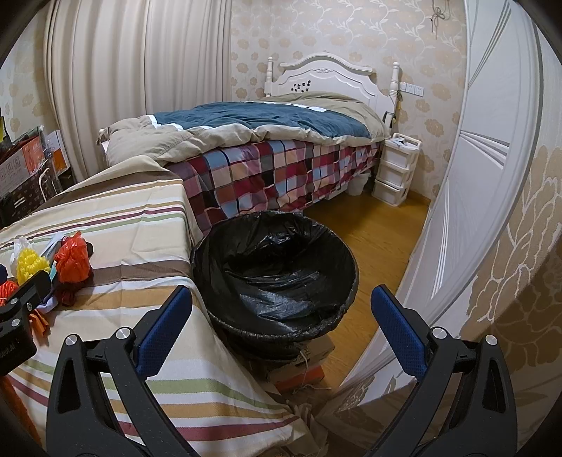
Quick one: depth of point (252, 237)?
The z-distance from the camera to point (252, 237) is 0.43 m.
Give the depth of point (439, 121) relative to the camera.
Measured from the camera, point (439, 121) is 1.35 m away.
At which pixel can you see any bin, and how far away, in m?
(278, 266), 0.45 m
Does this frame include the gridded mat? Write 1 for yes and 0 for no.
0
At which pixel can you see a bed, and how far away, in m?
(267, 140), 0.75 m
